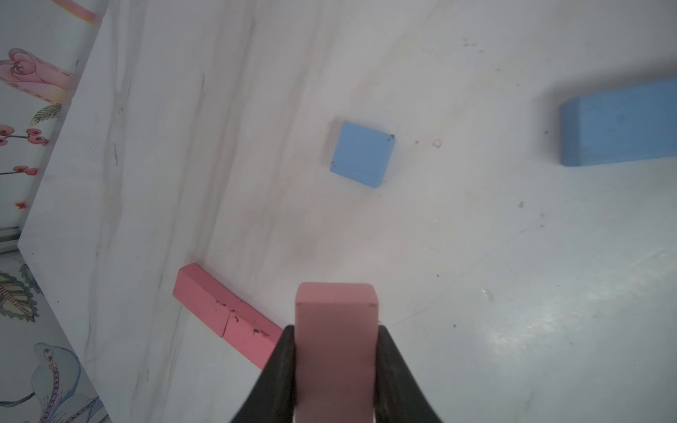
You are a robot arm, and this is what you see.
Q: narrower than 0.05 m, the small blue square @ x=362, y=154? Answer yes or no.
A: Yes.
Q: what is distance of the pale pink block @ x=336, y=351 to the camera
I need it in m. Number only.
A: 0.078
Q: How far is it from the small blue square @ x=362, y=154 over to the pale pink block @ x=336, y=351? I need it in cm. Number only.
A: 9.3
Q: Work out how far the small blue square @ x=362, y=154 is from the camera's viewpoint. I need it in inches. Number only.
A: 5.3
